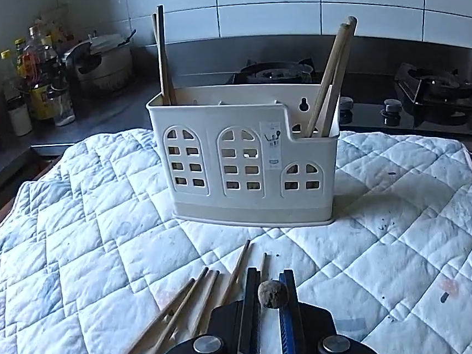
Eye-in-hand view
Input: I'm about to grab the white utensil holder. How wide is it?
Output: The span of the white utensil holder from edge to edge is 183 mm.
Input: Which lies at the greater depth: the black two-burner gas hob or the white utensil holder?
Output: Ranking the black two-burner gas hob and the white utensil holder by depth, the farther comes out as the black two-burner gas hob.
